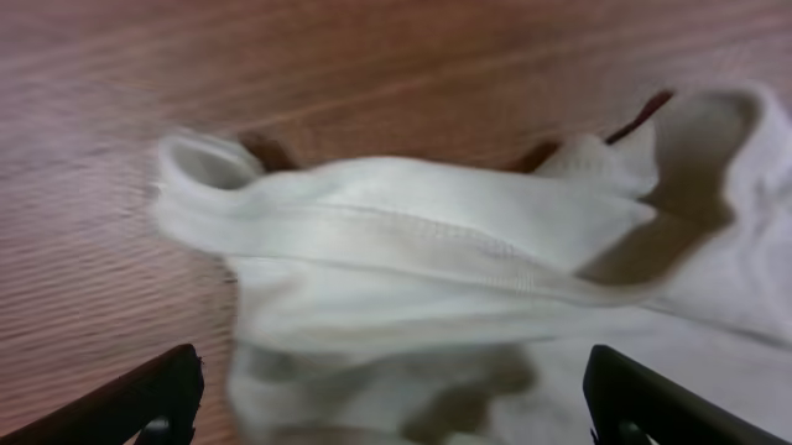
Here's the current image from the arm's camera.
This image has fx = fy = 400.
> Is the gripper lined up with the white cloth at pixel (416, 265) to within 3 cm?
Yes.
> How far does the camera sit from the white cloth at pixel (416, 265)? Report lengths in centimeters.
10.7 cm.
